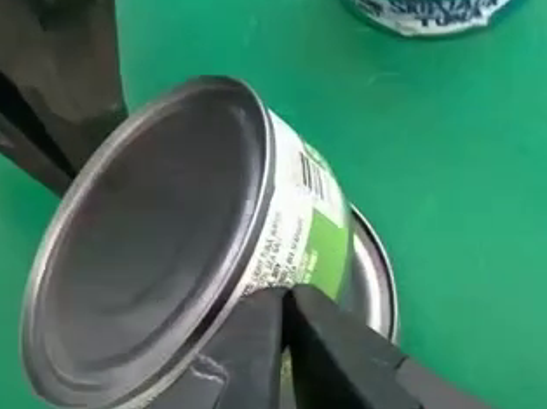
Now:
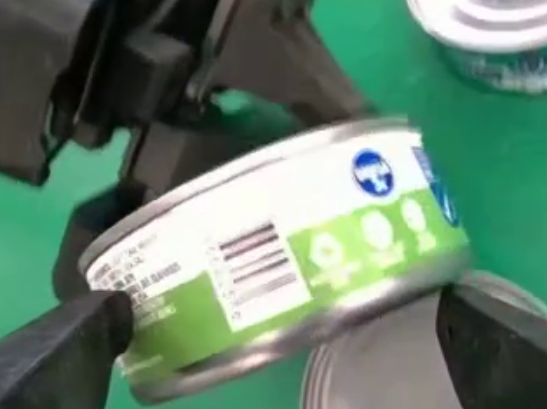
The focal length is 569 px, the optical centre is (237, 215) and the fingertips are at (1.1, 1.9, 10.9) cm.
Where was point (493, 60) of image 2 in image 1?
out of view
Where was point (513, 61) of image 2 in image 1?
out of view
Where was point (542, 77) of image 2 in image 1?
[416, 20]
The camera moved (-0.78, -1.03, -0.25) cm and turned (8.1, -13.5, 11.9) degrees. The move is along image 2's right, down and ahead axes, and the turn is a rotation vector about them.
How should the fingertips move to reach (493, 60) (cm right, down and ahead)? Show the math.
Same point in image 1: out of view, so can't triangulate
Estimated depth ≈ 18.7 cm
Right of the camera = (x - centre x) × depth / focal length = (493 - 237) × 18.7 / 569 = 8.4 cm
Down from the camera = (y - centre y) × depth / focal length = (60 - 215) × 18.7 / 569 = -5.1 cm
From the fingertips = (right, down, depth) - fingertips = (8.4, -5.1, 18.7) - (1.1, 1.9, 10.9) = (7.3, -7.0, 7.8) cm
Between the fingers? no
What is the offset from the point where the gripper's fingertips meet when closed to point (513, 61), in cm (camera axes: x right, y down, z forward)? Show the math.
Same point in image 1: out of view, so can't triangulate
Estimated depth ≈ 18.5 cm
Right of the camera ≈ 9.1 cm
Down from the camera ≈ -5.1 cm
From the fingertips = (right, down, depth) - fingertips = (9.1, -5.1, 18.5) - (1.1, 1.9, 10.9) = (8.0, -7.0, 7.6) cm
Between the fingers? no
